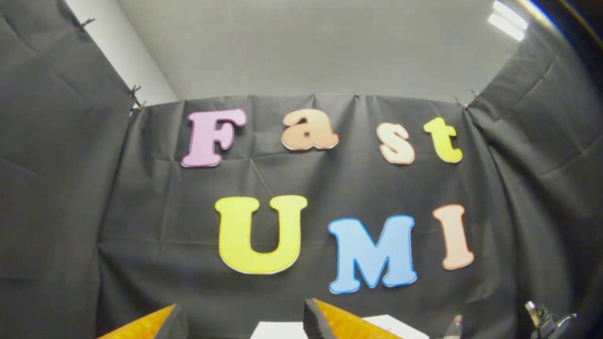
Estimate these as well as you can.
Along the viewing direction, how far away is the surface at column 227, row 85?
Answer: Around 278 centimetres
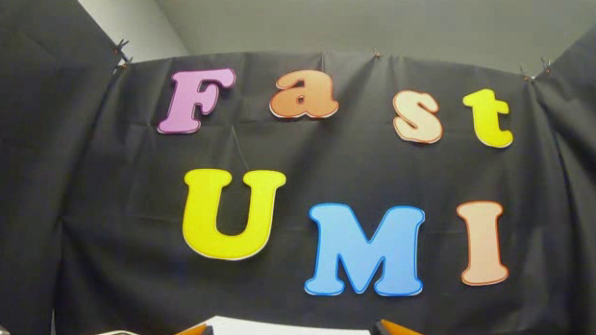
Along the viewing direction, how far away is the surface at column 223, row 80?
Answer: Around 112 centimetres
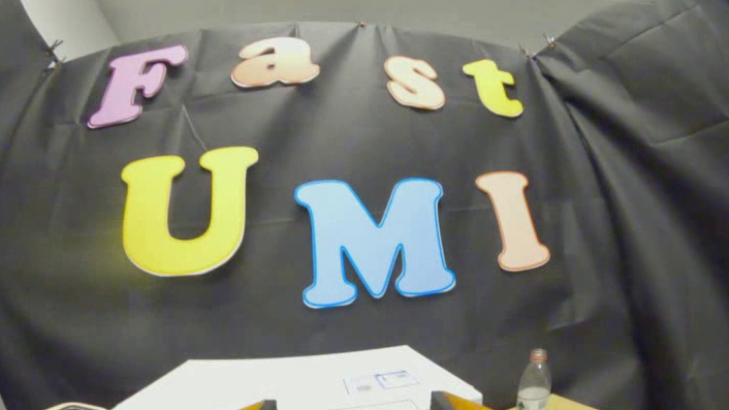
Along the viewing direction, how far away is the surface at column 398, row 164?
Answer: Around 83 centimetres
